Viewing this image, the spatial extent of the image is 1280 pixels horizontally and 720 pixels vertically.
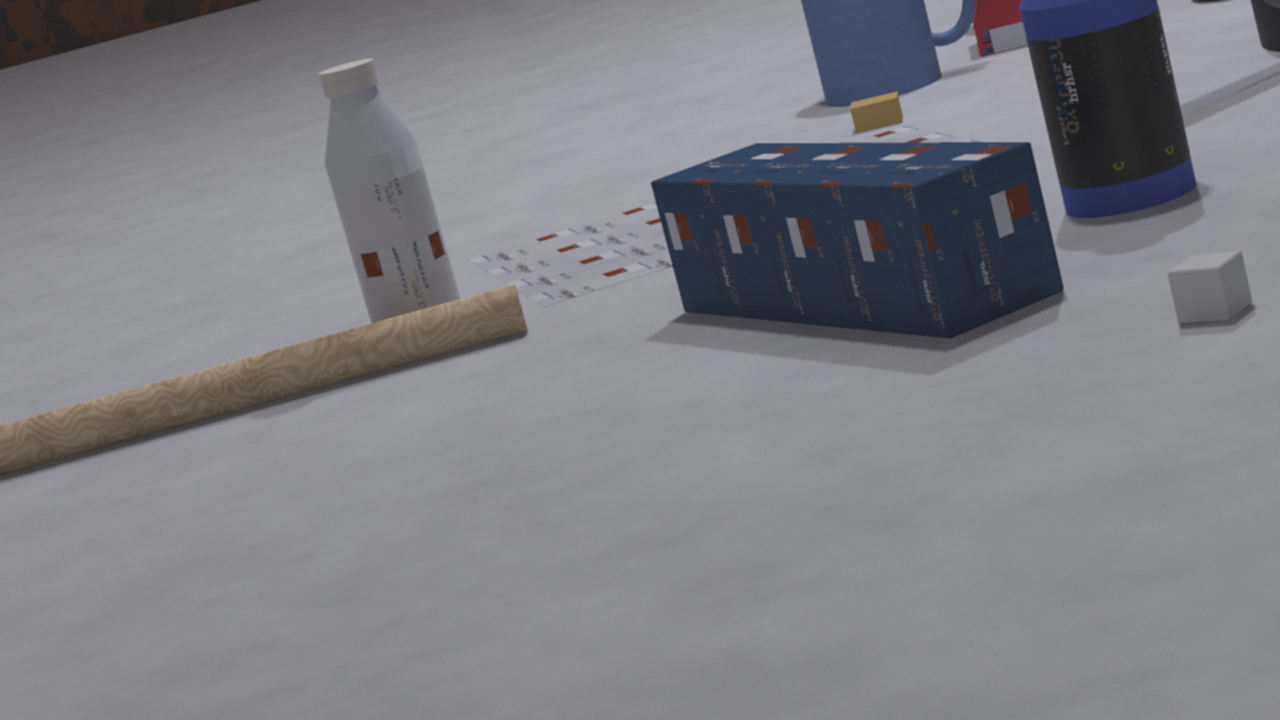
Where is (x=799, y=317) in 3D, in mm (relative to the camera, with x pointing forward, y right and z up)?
(1239, 75, 20)

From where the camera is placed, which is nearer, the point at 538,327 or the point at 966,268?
the point at 966,268

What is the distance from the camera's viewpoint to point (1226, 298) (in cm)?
105.2

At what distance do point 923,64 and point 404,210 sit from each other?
0.550 metres

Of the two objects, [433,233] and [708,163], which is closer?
[708,163]

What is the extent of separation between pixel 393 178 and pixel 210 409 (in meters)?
0.155

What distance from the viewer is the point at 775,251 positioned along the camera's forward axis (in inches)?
48.70

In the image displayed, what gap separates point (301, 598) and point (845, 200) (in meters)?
0.317

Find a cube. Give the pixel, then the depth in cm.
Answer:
(1210,287), 105.3 cm

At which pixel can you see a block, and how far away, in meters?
(876, 112), 1.710 meters

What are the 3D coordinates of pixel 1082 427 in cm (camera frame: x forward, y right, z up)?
(96.7, 16.2, -2.5)

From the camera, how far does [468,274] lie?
62.54 inches

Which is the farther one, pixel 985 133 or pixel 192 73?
pixel 192 73

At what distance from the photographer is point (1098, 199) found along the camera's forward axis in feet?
4.237

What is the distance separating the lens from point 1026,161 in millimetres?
1155

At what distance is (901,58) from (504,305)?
1.784ft

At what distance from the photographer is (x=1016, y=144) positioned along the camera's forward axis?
115.7 cm

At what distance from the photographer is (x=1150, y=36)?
4.186ft

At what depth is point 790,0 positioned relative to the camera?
255.8 centimetres
